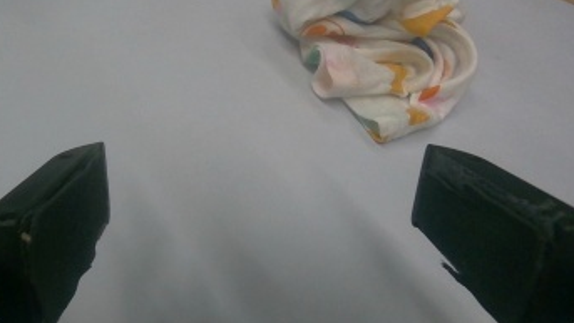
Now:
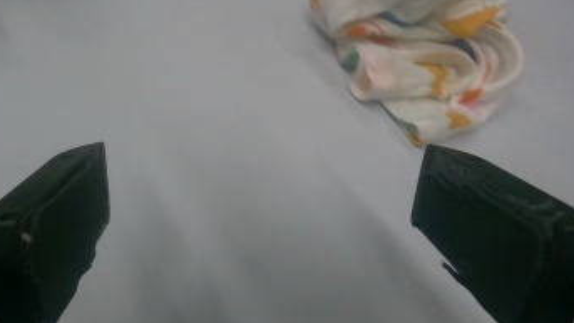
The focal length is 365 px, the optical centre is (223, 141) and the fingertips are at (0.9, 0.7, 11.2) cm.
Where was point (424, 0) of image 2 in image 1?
out of view
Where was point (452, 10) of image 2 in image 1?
[409, 10]
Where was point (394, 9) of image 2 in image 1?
[353, 7]
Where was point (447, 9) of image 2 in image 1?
[404, 8]
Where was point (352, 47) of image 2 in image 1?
[314, 46]
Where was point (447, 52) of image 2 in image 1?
[406, 51]
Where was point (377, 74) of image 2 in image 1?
[337, 71]
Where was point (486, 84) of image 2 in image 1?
[444, 81]
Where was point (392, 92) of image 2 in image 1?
[353, 90]
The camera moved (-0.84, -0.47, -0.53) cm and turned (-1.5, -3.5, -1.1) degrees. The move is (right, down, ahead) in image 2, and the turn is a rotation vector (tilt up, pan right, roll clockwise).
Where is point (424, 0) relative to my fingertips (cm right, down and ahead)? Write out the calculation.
In image 1: out of view, so can't triangulate
Depth ≈ 18.2 cm
Right of the camera = (x − centre x) × depth ÷ focal length = (424 − 223) × 18.2 ÷ 365 = 10.0 cm
Down from the camera = (y − centre y) × depth ÷ focal length = (0 − 141) × 18.2 ÷ 365 = -7.0 cm
Offset = (right, down, depth) − fingertips = (10.0, -7.0, 18.2) − (0.9, 0.7, 11.2) = (9.1, -7.7, 7.0) cm
Would the fingertips close on that exact spot? no
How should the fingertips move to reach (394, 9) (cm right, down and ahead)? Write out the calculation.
In image 1: (353, 7)
Lens distortion: small, but there's too little parallax to triangulate reliably
Depth ≈ 19.4 cm
Right of the camera = (x − centre x) × depth ÷ focal length = (394 − 223) × 19.4 ÷ 365 = 9.1 cm
Down from the camera = (y − centre y) × depth ÷ focal length = (9 − 141) × 19.4 ÷ 365 = -7.0 cm
Offset = (right, down, depth) − fingertips = (9.1, -7.0, 19.4) − (0.9, 0.7, 11.2) = (8.2, -7.7, 8.2) cm
Would the fingertips close on that exact spot? no
